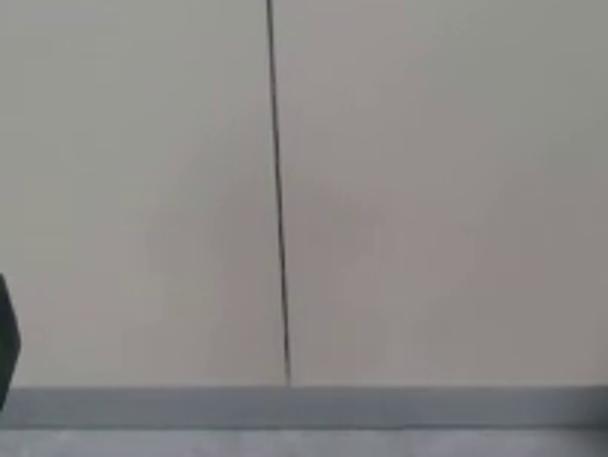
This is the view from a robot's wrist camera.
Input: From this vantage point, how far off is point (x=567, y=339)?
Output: Roughly 876 millimetres.
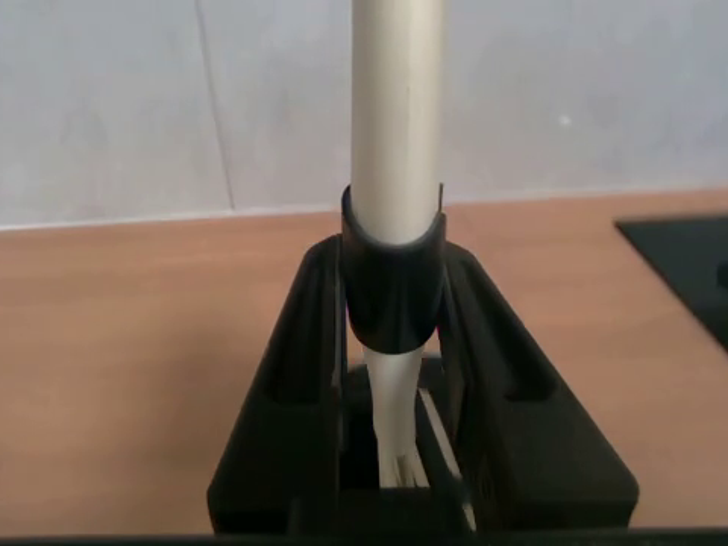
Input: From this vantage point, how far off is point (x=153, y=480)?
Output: Roughly 366 millimetres.
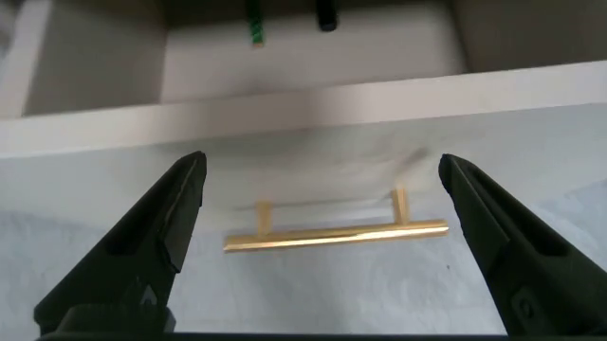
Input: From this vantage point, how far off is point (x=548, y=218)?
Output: Roughly 630 millimetres.
